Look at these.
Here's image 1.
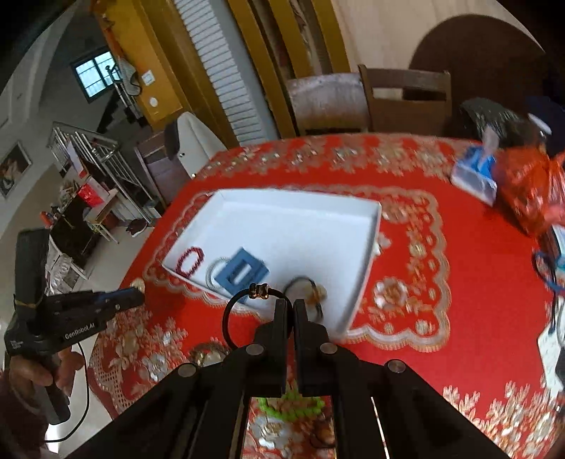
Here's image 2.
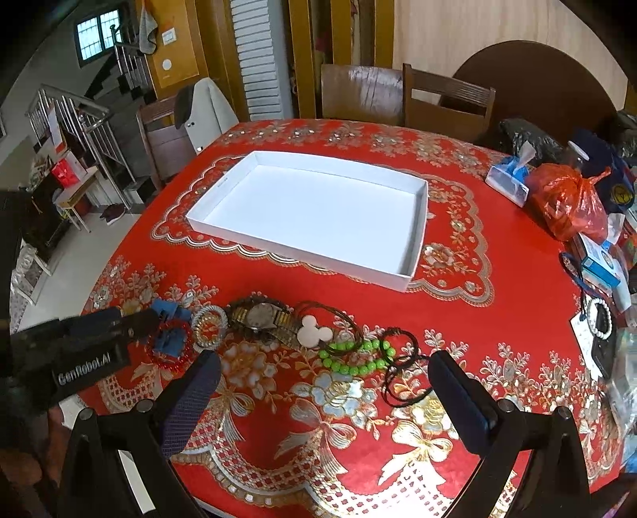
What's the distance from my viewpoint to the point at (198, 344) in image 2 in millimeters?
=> 254 mm
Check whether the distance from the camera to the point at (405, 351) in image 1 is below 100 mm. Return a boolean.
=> False
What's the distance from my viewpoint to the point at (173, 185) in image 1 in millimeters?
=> 1024 mm
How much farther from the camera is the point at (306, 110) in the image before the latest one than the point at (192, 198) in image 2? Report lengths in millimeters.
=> 451 mm
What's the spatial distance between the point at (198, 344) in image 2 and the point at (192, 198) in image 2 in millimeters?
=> 309 mm
